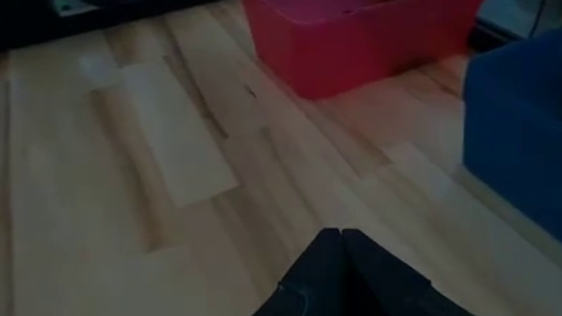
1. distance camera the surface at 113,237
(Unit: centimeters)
Close to 25.6 centimeters.
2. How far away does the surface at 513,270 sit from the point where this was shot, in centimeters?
Depth: 21.8 centimeters.
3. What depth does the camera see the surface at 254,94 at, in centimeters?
36.5 centimeters or so.
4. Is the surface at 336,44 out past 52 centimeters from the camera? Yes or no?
No
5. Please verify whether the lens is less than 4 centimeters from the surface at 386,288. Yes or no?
No
